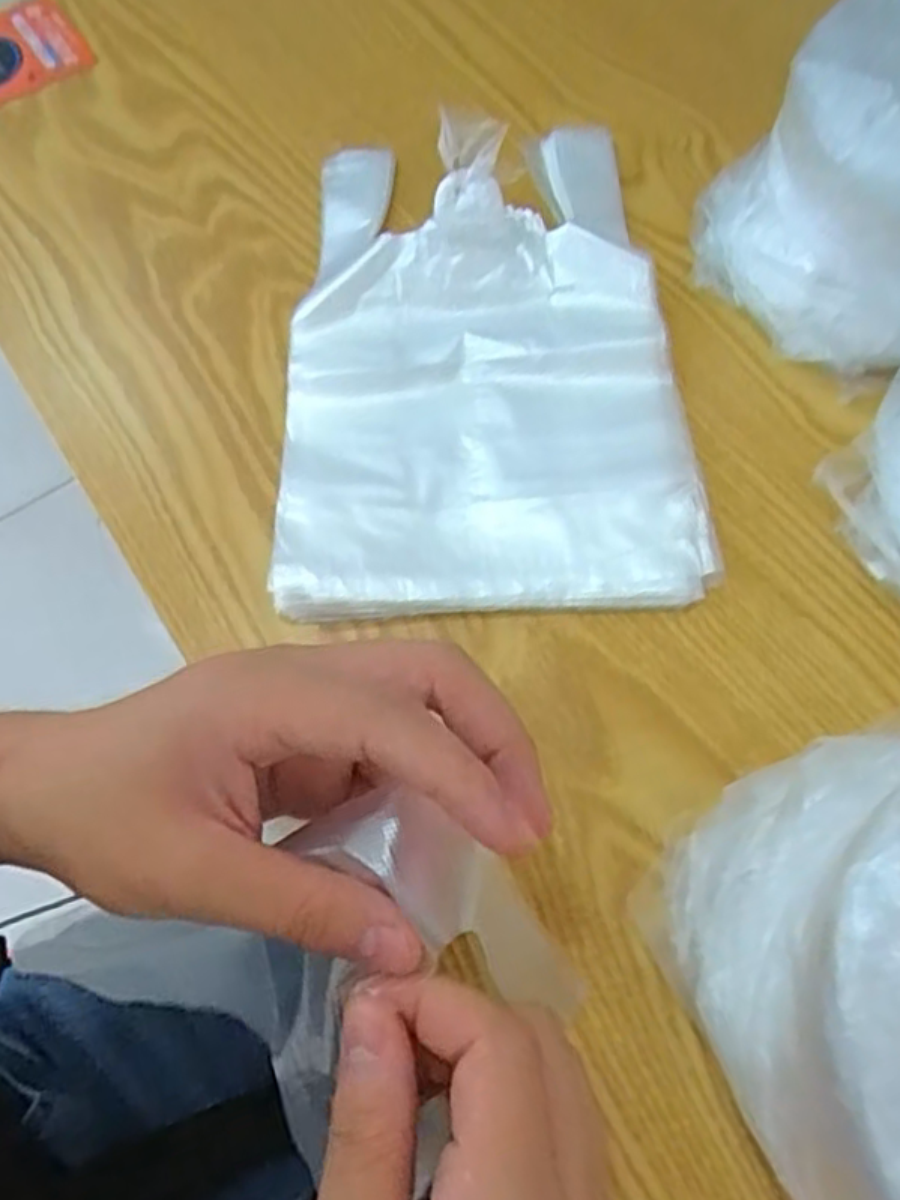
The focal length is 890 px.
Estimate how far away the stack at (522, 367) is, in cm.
37.7
